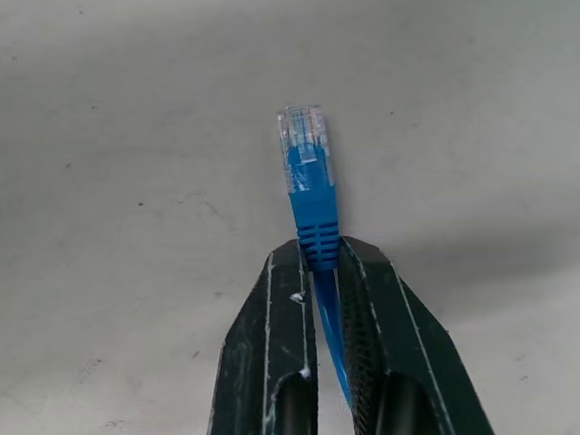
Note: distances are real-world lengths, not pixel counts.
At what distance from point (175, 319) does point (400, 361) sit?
0.064 m

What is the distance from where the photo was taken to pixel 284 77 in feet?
0.347

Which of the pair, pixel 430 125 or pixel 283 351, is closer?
pixel 283 351

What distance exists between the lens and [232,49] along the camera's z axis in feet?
0.344

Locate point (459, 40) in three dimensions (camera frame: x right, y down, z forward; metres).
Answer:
(0.048, -0.050, 0.111)

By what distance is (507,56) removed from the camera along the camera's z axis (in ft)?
0.367

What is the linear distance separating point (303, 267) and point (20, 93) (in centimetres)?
8.8

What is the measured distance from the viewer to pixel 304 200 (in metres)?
0.093

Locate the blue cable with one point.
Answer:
(309, 168)

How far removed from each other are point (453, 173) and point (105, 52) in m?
0.100

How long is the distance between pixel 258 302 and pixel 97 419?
2.66 inches

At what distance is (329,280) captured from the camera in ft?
0.314

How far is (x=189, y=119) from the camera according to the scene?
104 millimetres

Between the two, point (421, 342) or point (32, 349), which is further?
point (32, 349)

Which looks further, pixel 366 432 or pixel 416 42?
pixel 416 42

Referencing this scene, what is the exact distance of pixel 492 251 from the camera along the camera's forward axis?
0.111 meters

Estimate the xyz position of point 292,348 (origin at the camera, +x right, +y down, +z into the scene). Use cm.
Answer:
(0.0, 2.1, 6.2)

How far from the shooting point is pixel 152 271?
0.339 feet
